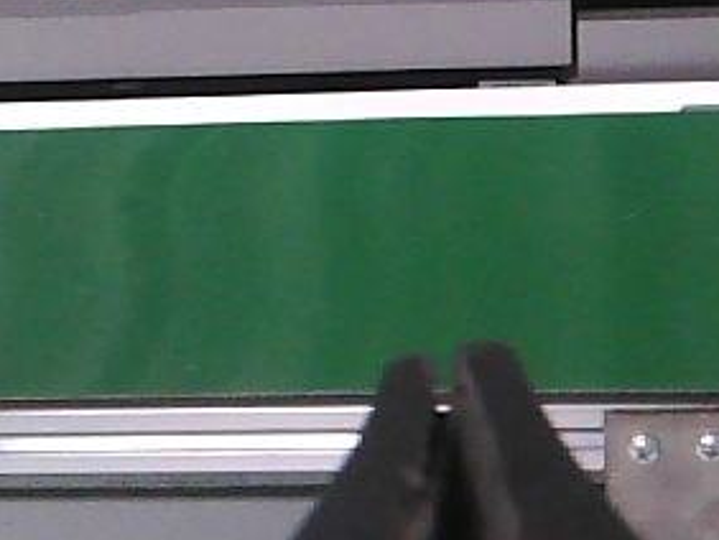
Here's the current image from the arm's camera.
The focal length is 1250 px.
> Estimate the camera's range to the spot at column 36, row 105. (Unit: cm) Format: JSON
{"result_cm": 64.6}
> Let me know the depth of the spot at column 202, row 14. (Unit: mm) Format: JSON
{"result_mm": 615}
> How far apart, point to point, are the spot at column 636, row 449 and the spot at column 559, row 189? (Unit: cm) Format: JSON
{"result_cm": 10.6}
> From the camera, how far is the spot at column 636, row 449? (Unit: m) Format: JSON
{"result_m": 0.302}
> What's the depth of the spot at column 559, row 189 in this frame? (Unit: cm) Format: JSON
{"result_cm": 38.4}
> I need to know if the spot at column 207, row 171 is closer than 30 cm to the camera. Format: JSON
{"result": false}
